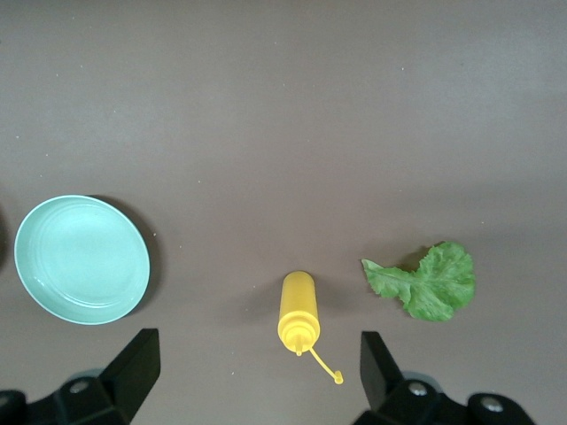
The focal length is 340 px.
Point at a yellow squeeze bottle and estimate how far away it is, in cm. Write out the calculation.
Position in the image: (299, 310)
Endpoints: (280, 339), (320, 327)
Apparent span = √((320 - 280)² + (339 - 327)²) = 42 px
Physical span ≈ 4.6 cm
Depth = focal length × physical span / apparent span = 340 × 4.6 / 42 = 37.2 cm
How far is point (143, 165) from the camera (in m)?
0.489
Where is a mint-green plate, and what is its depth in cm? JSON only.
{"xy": [81, 259], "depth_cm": 51.6}
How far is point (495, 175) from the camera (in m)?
0.476
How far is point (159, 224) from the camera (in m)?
0.506
